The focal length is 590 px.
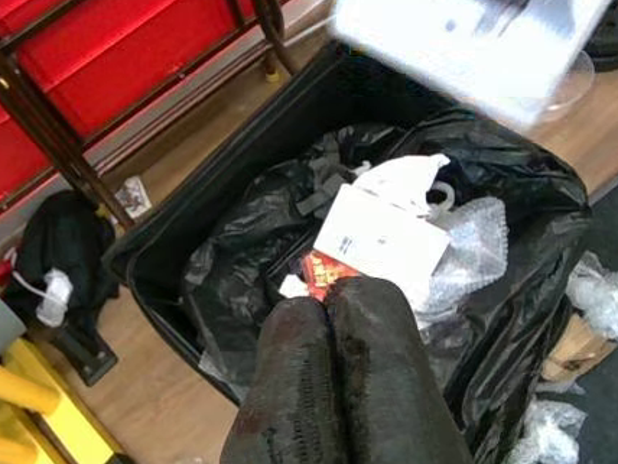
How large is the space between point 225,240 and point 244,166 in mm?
100

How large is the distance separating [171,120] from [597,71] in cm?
77.3

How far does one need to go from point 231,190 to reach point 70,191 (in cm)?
42.3

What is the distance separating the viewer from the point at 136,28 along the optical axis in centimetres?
86.8

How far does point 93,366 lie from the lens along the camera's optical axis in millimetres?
980

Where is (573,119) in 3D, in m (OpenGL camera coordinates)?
(0.467, 0.199, -1.037)

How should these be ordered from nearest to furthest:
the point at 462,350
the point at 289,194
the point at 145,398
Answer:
the point at 462,350 → the point at 289,194 → the point at 145,398

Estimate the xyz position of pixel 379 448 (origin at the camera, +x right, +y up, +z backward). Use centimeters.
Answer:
(0.8, -2.4, -6.5)

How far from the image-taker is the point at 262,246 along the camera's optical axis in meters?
0.81

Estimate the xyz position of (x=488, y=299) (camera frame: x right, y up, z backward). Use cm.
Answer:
(21.3, -8.0, -70.3)

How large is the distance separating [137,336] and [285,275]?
0.35 m

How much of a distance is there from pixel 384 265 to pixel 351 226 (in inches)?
2.59

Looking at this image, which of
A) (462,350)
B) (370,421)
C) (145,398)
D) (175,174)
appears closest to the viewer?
(370,421)

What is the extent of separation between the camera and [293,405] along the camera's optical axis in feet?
0.23

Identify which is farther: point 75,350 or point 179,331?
point 75,350

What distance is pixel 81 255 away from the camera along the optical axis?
1009 millimetres

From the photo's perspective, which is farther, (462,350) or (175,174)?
(175,174)

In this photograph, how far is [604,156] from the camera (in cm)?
98.6

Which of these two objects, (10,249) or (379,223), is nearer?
(379,223)

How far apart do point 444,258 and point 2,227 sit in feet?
2.47

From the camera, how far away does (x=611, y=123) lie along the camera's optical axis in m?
1.02

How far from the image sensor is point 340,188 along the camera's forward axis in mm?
774

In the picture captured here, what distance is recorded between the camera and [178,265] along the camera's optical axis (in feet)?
2.51
